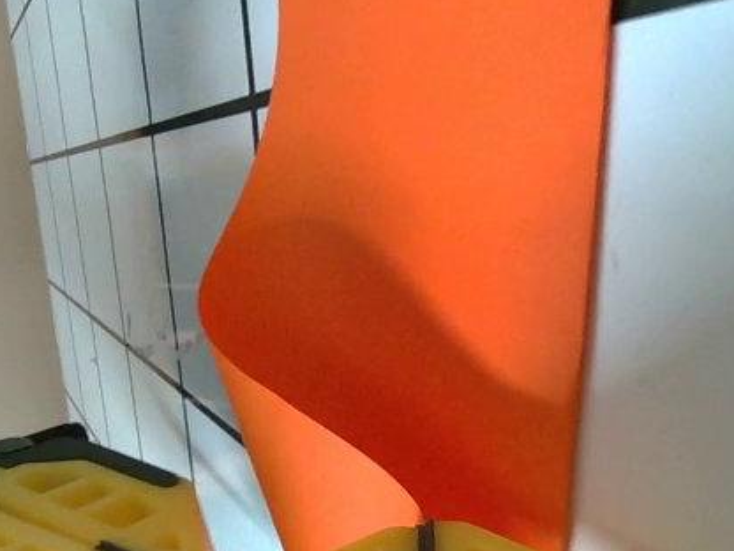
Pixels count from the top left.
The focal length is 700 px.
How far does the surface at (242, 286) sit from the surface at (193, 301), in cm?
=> 8.4
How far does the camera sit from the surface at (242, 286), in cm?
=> 17.0
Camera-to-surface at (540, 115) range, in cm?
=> 9.2
